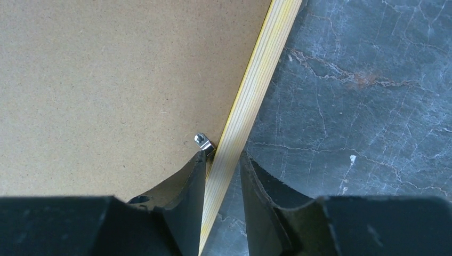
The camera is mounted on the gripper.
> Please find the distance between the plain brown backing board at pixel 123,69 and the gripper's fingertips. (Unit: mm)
86 mm
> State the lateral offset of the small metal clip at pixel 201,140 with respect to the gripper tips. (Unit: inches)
left: 0.6 in
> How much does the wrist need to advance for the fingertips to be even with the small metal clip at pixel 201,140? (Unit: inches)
0.6 in
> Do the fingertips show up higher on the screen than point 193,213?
yes
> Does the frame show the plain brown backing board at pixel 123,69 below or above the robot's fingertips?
above
